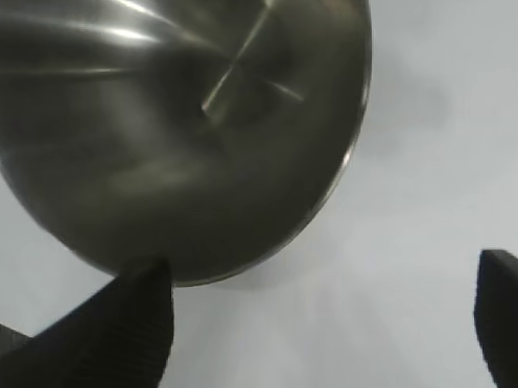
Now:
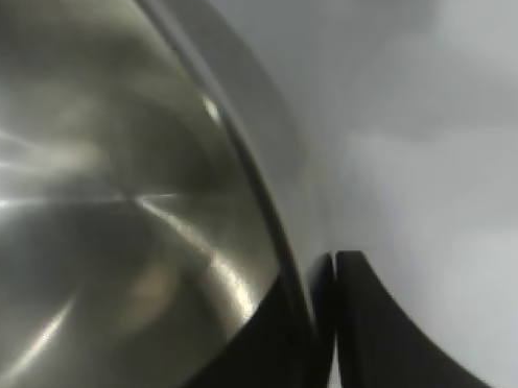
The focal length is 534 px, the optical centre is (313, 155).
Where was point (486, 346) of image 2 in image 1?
[389, 170]
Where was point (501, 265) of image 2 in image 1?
[404, 119]
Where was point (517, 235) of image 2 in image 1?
[415, 101]
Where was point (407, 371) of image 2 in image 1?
on the gripper
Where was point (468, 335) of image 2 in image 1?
[379, 164]
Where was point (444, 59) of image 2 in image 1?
out of view
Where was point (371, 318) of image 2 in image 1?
on the gripper
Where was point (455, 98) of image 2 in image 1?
[390, 19]
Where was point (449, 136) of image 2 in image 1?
[384, 41]
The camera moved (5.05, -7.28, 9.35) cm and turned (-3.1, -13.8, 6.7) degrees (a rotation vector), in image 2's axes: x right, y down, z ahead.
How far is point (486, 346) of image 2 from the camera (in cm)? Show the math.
Same point in image 1: (389, 170)
Lens distortion: small
Corrected for the turn = (389, 170) rotated by (3.1, 13.8, -6.7) degrees = (527, 124)
Shift in y = 124 - 346 = -222 px
Pixels from centre = 124 - 155 = -31 px
Depth = (focal length * move down - pixels from centre * move ahead) / shift = (534 * (-7.28) - (-31) * 9.35) / (-222) = (-3887.52 - (-289.85)) / (-222) = -3597.67 / (-222) = 16.2 cm
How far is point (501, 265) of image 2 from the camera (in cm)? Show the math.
Same point in image 1: (404, 119)
Lens distortion: small
Corrected for the turn = (404, 119) rotated by (3.1, 13.8, -6.7) degrees = (538, 67)
Shift in y = 67 - 265 = -198 px
Pixels from centre = 67 - 155 = -88 px
Depth = (focal length * move down - pixels from centre * move ahead) / shift = (534 * (-7.28) - (-88) * 9.35) / (-198) = (-3887.52 - (-822.8)) / (-198) = -3064.72 / (-198) = 15.5 cm
